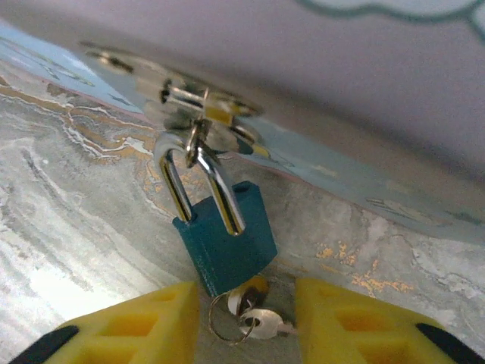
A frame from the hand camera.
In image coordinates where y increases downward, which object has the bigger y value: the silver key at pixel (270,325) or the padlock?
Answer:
The silver key.
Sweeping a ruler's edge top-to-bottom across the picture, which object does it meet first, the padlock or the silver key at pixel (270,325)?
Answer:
The padlock.
